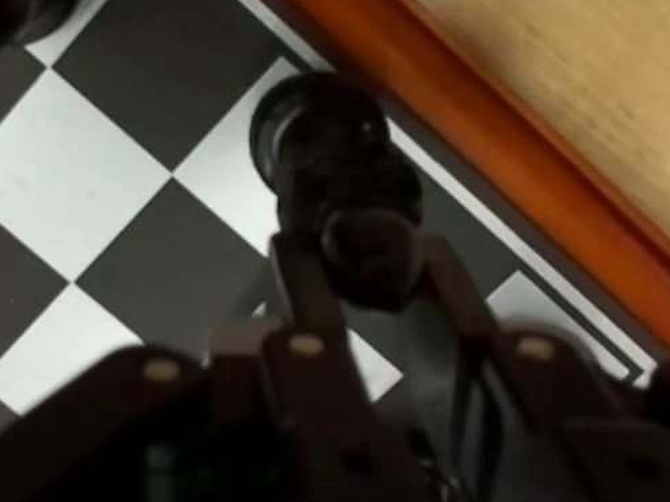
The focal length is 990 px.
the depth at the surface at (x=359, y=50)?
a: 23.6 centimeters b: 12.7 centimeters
a

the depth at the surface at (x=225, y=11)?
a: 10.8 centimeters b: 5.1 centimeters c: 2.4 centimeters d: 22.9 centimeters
d

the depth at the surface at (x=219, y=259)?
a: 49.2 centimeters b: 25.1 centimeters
b

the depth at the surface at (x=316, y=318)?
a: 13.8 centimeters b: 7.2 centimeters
a

